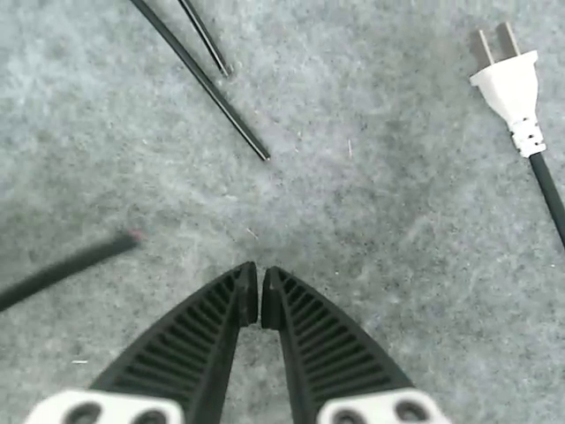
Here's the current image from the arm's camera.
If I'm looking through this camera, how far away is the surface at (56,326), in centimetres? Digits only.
12.9
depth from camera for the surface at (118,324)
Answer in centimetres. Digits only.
13.1
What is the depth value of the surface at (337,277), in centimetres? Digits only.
14.2
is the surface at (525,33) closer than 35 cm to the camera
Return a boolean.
True
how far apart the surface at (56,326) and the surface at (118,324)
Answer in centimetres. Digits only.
1.9
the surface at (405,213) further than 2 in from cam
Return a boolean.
True
